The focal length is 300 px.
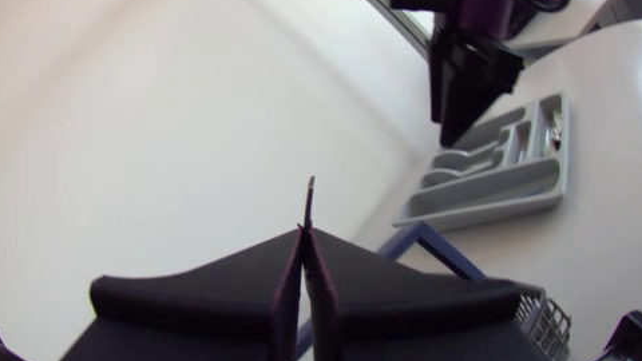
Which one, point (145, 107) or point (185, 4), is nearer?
point (145, 107)

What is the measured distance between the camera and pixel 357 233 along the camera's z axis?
2.860 ft

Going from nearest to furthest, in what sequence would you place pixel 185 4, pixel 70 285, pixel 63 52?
pixel 70 285 < pixel 63 52 < pixel 185 4

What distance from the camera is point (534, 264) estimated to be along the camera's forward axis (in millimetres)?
300

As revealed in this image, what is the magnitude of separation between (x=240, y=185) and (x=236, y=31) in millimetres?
503

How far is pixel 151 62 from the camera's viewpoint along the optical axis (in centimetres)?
73.8

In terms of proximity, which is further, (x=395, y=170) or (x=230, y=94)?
(x=395, y=170)

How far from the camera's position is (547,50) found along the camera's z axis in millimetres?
736

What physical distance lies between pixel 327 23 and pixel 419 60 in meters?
0.430

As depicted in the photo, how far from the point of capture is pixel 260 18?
2.987 ft

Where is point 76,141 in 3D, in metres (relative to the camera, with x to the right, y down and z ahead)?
(-0.650, -0.091, 0.613)

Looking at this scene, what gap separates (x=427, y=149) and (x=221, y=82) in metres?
0.746

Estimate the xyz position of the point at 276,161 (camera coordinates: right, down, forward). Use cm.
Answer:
(-12.4, -5.3, 83.0)

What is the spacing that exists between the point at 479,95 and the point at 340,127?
0.753 m

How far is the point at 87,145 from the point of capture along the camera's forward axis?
625 millimetres

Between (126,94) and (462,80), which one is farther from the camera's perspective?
(126,94)

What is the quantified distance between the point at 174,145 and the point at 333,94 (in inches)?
20.44

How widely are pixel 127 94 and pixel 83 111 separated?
14.3cm

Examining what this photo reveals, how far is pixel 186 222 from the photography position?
70.0 centimetres

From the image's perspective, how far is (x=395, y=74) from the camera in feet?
3.569

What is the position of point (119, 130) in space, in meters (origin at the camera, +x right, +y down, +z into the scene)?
(-0.534, -0.124, 0.670)

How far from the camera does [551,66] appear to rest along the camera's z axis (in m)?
0.579

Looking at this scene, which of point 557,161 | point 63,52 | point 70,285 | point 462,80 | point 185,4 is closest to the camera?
point 462,80
